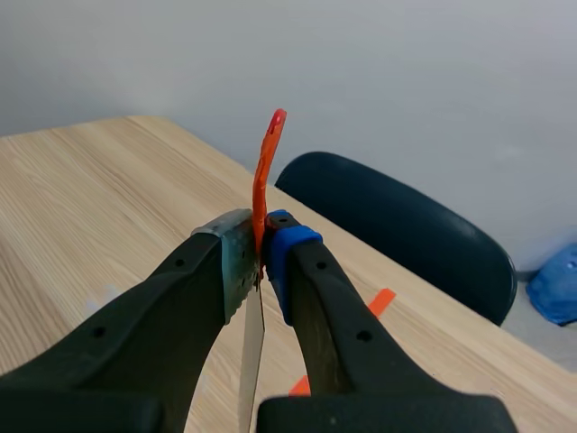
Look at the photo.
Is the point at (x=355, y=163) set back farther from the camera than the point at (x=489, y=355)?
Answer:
yes
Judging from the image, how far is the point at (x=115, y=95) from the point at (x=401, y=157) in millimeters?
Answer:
782 millimetres
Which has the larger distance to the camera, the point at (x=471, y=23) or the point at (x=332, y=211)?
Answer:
the point at (x=471, y=23)
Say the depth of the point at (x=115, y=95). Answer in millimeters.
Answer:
761 millimetres
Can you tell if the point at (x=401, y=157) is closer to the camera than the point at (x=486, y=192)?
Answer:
yes
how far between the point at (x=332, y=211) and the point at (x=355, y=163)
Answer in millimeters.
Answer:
98 millimetres
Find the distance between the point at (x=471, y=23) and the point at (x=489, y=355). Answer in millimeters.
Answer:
786 millimetres
